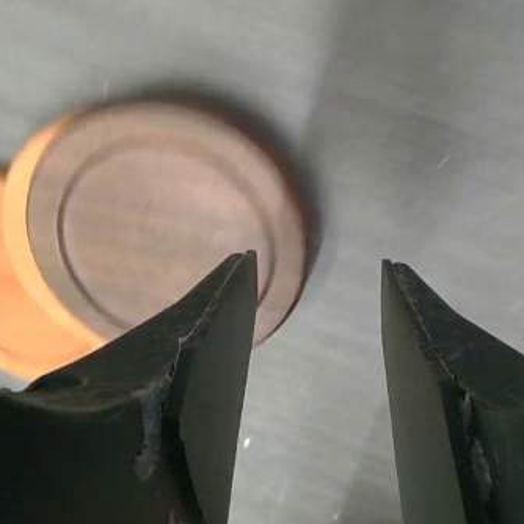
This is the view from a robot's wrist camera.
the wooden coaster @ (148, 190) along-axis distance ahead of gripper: 4.2 cm
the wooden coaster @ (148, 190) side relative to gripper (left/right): Left
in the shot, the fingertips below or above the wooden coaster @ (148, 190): Below
